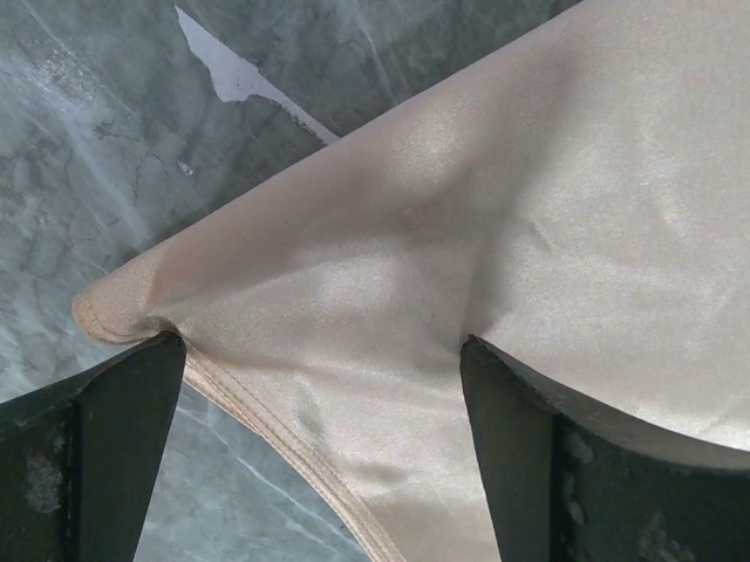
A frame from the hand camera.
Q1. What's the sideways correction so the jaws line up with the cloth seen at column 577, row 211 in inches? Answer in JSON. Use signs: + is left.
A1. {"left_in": -2.5}

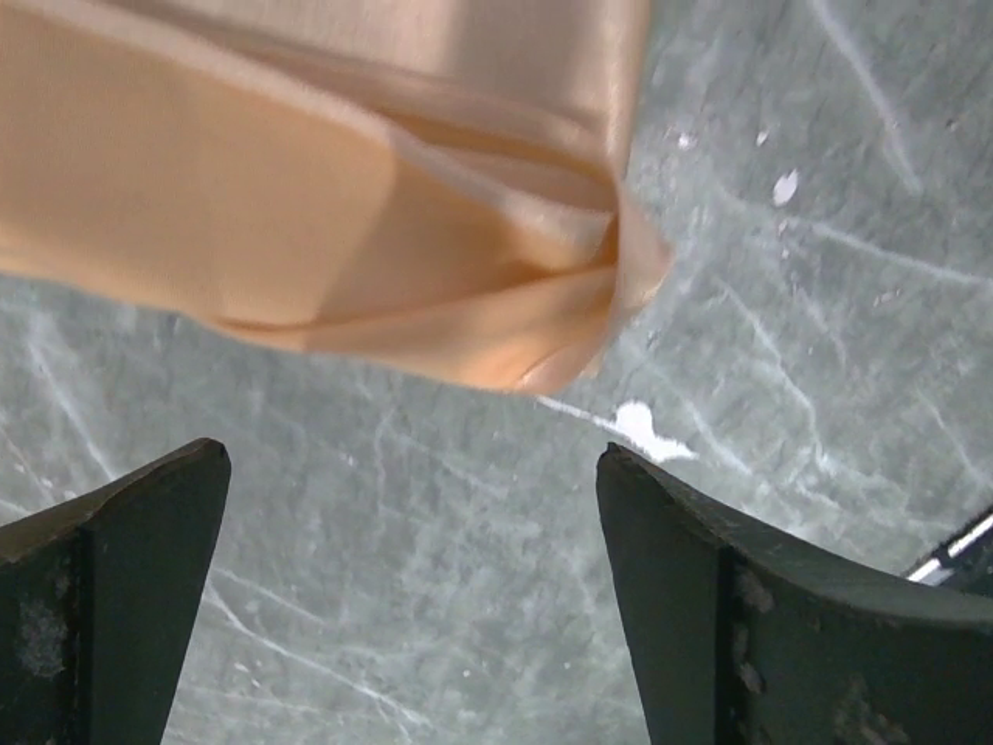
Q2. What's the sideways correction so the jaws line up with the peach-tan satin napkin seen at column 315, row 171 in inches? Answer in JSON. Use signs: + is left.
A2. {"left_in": 0.9}

